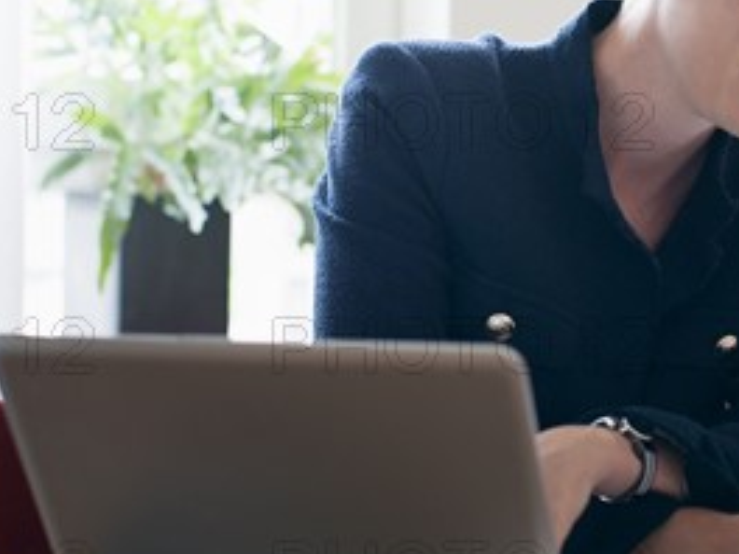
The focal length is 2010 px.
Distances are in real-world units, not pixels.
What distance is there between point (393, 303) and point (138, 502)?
411mm

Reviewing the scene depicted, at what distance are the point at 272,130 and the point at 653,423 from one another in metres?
1.39

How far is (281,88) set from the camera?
2901 millimetres

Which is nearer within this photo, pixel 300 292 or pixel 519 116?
pixel 519 116

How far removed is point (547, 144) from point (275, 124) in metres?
1.10

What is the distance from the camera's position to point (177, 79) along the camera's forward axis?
286 cm

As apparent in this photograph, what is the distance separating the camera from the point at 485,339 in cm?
179

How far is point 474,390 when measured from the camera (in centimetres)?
119

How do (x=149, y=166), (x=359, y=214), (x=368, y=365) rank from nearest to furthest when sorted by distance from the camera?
(x=368, y=365) → (x=359, y=214) → (x=149, y=166)

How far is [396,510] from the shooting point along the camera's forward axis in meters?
1.27

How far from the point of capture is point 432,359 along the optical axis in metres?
1.19

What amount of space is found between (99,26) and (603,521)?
1494 mm

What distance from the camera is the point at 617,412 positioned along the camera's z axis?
166cm

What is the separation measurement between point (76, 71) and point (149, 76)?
0.33 feet

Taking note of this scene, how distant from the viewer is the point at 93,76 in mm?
2825

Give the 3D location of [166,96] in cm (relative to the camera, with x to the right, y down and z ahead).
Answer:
(-28, -25, 282)

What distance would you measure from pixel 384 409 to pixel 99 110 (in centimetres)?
167

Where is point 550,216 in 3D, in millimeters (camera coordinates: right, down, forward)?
(163, -54, 1811)

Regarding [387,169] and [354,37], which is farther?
[354,37]

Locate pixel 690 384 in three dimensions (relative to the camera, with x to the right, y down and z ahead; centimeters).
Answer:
(29, 10, 182)

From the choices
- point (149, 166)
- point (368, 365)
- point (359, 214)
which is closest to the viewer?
point (368, 365)

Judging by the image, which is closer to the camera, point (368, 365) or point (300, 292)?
point (368, 365)

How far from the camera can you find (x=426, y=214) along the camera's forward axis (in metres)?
1.77
